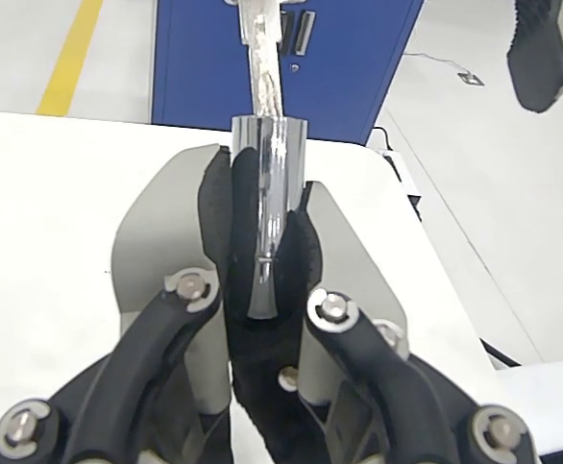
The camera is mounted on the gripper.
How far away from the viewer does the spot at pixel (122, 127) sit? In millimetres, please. Approx. 549 mm
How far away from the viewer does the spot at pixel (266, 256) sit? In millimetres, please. Approx. 108 mm
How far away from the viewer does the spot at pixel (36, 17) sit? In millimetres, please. Approx. 1948 mm
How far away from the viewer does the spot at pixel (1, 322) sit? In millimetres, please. Approx. 347 mm
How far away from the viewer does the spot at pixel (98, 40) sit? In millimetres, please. Approx. 1911 mm
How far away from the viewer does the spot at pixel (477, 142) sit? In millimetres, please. Approx. 2083 mm
